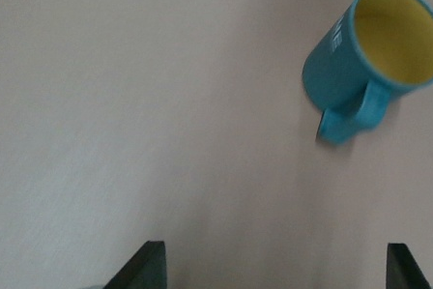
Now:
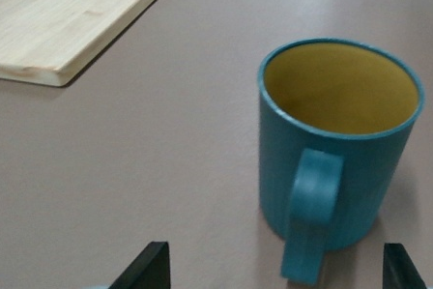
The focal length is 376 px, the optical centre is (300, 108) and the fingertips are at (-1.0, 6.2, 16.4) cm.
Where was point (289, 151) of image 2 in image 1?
[356, 79]
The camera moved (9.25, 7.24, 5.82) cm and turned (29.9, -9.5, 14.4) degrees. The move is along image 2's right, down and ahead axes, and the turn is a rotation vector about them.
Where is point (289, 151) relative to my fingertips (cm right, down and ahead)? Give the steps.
In image 1: (356, 79)
Lens distortion: small
With the camera's turn undone = (356, 79) rotated by (-29.9, 9.5, -14.4) degrees = (448, 264)
Parallax in x = 448 - 289 = 159 px
Pixels from centre = 448 - 300 = 148 px
Depth = (focal length * move right - pixels from centre * move ahead) / parallax = (376 * 9.25 - 148 * 5.82) / 159 = (3478 - 861.36) / 159 = 2616.64 / 159 = 16.5 cm
Right of the camera = (x - centre x) * depth / focal length = (289 - 300) * 16.5 / 376 = -0.5 cm
Down from the camera = (y - centre y) * depth / focal length = (151 - 108) * 16.5 / 376 = 1.9 cm
Offset = (right, down, depth) - fingertips = (-0.5, 1.9, 16.5) - (-1.0, 6.2, 16.4) = (0.5, -4.3, 0.1) cm
Between the fingers? no
